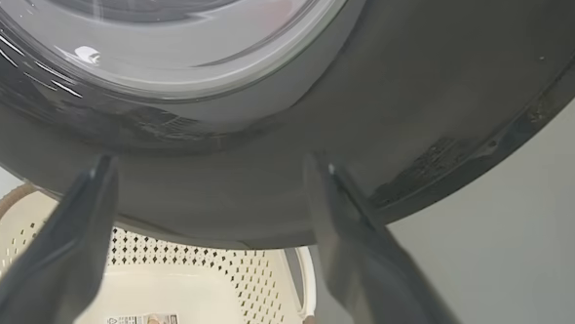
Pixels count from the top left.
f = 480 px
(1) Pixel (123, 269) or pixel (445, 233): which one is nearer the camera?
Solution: pixel (123, 269)
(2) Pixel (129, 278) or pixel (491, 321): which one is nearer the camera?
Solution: pixel (129, 278)
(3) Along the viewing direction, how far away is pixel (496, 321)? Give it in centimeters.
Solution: 69.2 centimetres
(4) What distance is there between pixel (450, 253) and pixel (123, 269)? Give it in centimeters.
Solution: 47.5 centimetres
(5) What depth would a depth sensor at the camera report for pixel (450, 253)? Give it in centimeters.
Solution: 75.6 centimetres
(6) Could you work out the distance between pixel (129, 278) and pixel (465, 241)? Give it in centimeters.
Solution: 50.8 centimetres
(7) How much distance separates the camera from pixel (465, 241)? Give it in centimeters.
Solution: 78.4 centimetres
